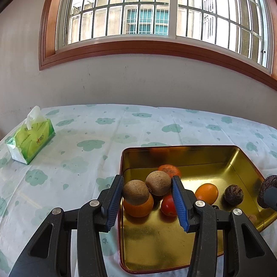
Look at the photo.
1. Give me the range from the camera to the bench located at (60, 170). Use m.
Approx. 0.226 m.
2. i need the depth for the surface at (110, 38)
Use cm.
Approx. 53.5 cm.
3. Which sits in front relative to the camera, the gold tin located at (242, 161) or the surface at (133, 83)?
The gold tin located at (242, 161).
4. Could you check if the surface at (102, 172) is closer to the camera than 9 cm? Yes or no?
No.
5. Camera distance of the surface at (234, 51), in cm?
Approx. 54.7 cm.
